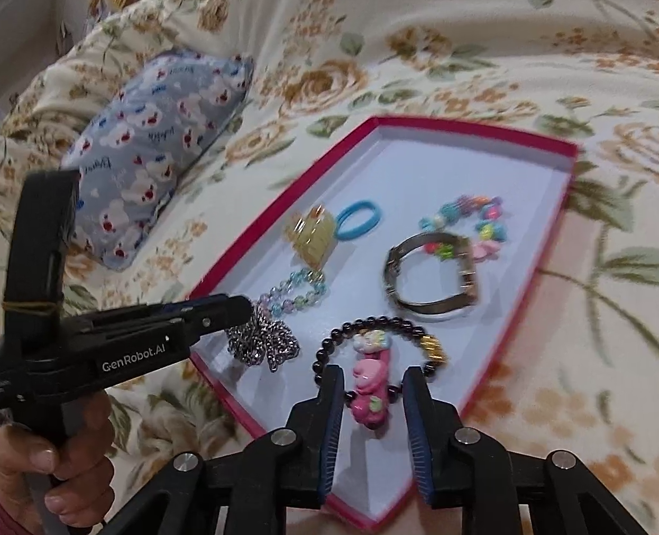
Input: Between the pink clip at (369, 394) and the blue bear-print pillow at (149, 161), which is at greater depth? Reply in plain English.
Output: Of the pair the pink clip at (369, 394) and the blue bear-print pillow at (149, 161), the one farther out is the blue bear-print pillow.
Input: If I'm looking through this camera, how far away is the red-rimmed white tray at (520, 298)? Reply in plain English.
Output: From the look of it, the red-rimmed white tray at (520, 298) is 143 millimeters from the camera.
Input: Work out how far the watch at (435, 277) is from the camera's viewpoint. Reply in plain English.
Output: The camera is separated from the watch at (435, 277) by 197 millimeters.
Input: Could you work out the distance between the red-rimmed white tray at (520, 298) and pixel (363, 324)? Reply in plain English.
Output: Taking depth into account, the red-rimmed white tray at (520, 298) and pixel (363, 324) are 92 millimeters apart.
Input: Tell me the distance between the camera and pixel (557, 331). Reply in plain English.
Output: From the viewpoint of this photo, pixel (557, 331) is 138 millimeters away.
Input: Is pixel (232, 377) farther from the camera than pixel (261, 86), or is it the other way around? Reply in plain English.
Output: As for pixel (232, 377) and pixel (261, 86), the farther away is pixel (261, 86).
